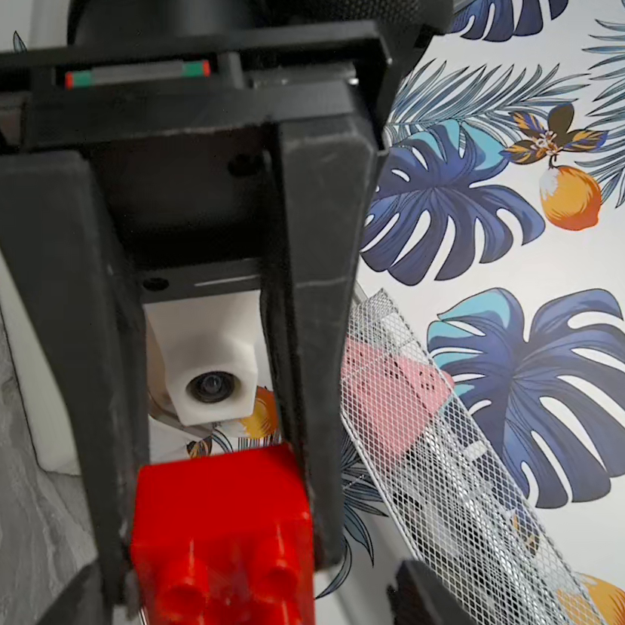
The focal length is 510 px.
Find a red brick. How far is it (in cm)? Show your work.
Position in the image: (222, 549)
Edges: (138, 579), (313, 550)
Size in the image = sqrt((313 - 138)^2 + (579 - 550)^2) = 177 px
Physical size ≈ 3.3 cm
Distance = focal length * physical size / size in the image = 510 * 3.3 / 177 = 9.5 cm
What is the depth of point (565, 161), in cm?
67.9
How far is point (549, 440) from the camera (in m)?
0.568
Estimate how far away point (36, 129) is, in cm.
9.5
